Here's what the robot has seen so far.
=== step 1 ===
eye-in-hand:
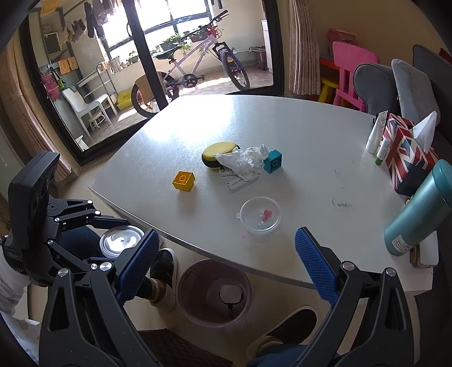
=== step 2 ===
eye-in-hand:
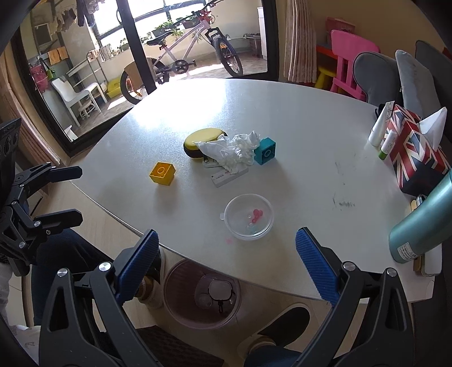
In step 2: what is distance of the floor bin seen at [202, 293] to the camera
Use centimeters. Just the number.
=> 53.4
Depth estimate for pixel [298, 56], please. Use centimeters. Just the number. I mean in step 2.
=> 97.1
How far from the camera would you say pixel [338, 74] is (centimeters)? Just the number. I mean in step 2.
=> 81.1
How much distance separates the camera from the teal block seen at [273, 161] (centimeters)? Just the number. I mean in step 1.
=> 30.5
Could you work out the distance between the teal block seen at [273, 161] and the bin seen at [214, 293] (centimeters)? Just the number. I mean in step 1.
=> 53.9
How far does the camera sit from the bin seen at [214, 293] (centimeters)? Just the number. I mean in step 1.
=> 56.3
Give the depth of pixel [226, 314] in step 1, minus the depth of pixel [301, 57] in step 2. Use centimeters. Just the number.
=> -47.2
